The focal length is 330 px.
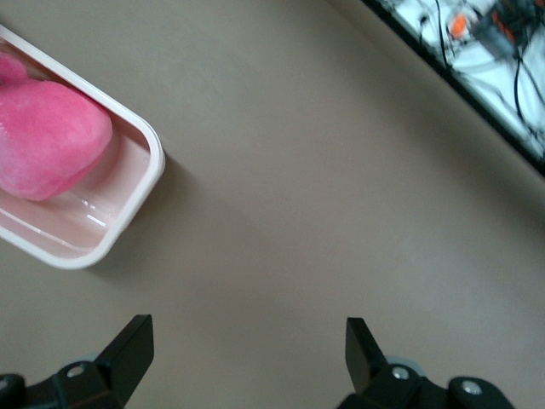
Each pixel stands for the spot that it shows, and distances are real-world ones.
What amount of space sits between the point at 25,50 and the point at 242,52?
0.318 meters

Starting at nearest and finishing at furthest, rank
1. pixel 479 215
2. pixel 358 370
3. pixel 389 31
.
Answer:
pixel 358 370, pixel 389 31, pixel 479 215

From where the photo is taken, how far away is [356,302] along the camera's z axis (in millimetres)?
639

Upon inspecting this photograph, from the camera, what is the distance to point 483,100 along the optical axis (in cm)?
52.0

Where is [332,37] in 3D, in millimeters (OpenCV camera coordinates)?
(105, -304, 593)

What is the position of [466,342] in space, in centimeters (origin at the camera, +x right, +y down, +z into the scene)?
(39.1, 27.8, 66.6)

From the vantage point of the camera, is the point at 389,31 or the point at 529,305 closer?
the point at 389,31

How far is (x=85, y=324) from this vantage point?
1.971 ft

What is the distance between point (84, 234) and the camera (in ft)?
1.864

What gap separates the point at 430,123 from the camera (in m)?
0.621

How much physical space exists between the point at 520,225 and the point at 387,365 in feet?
2.331

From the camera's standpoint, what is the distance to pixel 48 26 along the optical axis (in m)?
0.553

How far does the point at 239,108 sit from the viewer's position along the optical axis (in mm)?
590

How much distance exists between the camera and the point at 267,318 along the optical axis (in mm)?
627

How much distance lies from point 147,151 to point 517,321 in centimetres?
80.0

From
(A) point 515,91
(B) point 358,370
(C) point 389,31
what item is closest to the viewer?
(B) point 358,370

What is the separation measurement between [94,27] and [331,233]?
553 millimetres

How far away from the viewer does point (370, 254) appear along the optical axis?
2.078 feet

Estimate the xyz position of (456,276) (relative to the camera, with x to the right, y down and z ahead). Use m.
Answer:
(0.361, 0.141, 0.652)

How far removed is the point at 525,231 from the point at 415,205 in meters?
0.242

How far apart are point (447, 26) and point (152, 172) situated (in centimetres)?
49.0

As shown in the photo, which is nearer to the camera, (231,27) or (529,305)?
(231,27)

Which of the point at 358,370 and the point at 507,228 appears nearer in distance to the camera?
the point at 358,370
